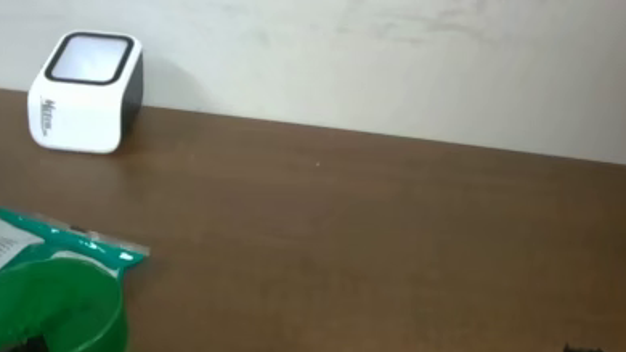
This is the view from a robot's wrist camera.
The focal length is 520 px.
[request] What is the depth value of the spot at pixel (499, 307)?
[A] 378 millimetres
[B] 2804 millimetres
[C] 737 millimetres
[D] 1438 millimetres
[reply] [A] 378 millimetres
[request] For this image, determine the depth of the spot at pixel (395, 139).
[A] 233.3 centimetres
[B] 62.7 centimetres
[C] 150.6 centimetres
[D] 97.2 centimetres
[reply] [B] 62.7 centimetres
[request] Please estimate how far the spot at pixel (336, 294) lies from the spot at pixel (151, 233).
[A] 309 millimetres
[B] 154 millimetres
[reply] [B] 154 millimetres
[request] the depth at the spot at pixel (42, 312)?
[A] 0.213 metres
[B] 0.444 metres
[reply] [A] 0.213 metres
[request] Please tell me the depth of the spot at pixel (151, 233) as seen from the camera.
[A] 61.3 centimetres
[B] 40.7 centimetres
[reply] [B] 40.7 centimetres
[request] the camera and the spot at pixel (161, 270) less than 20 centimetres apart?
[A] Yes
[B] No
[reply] [B] No
